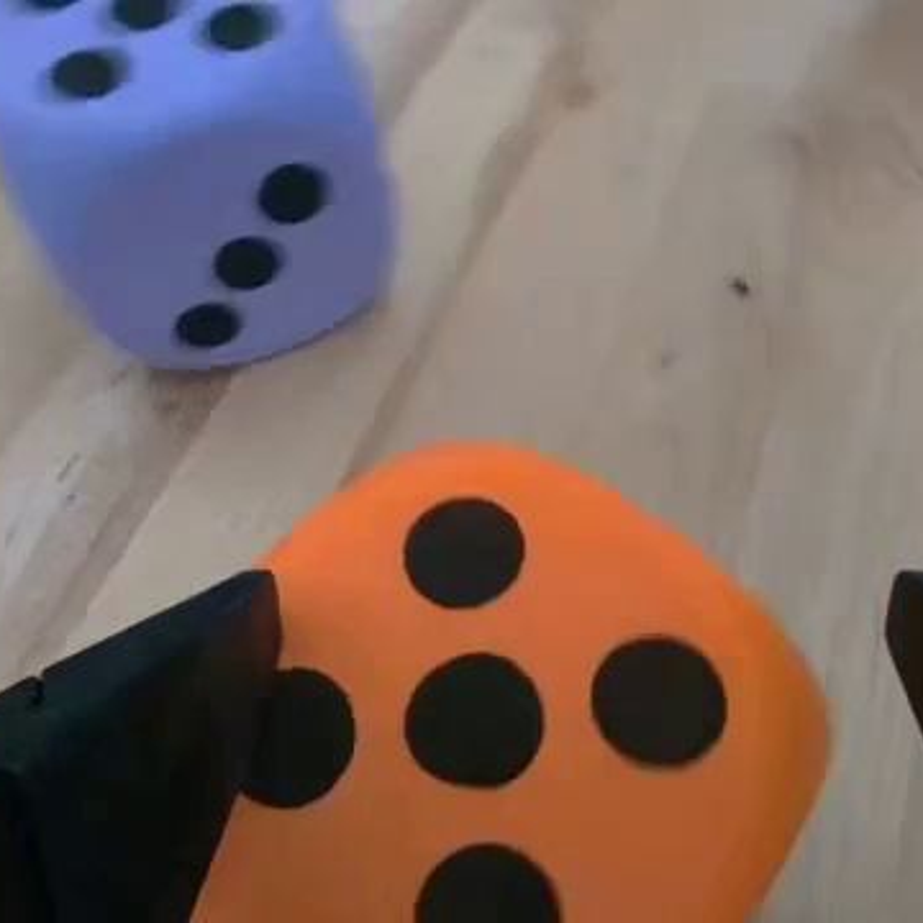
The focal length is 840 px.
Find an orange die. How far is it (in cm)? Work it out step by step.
Location: (539, 760)
Endpoints: (275, 684), (814, 684)
Span in the image = 814 - 275 = 539 px
Real span: about 6.2 cm
Depth = focal length * real span / span in the image = 840 * 6.2 / 539 = 9.7 cm
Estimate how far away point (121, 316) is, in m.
0.187
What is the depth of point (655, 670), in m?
0.093
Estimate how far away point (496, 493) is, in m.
0.104
